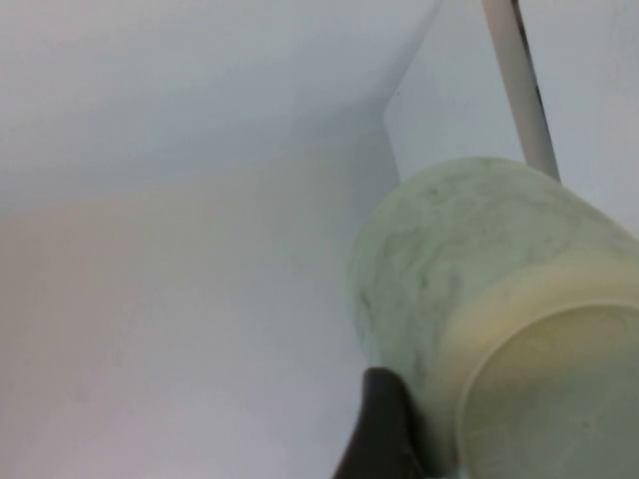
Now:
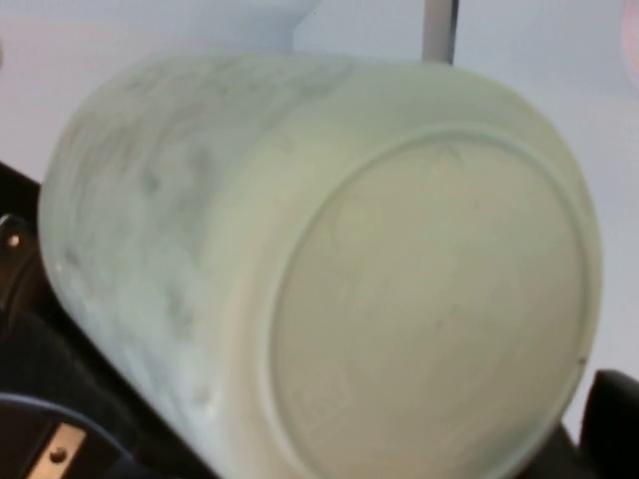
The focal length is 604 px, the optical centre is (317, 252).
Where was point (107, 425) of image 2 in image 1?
moved
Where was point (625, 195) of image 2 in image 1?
out of view
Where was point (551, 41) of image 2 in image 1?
[629, 55]
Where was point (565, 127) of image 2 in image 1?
out of view
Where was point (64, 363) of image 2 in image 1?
out of view
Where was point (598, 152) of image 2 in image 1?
out of view
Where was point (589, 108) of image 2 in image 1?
out of view
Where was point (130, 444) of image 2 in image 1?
moved
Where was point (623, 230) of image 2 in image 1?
out of view
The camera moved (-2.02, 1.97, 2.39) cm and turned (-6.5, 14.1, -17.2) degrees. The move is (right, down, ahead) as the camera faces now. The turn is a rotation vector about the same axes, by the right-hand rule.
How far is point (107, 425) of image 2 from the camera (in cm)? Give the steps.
Same point in image 1: it moved, so can't triangulate
Depth by eye ~ 12.3 cm
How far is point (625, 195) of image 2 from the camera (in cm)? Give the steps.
Same point in image 1: out of view, so can't triangulate
Depth by eye ~ 40.9 cm
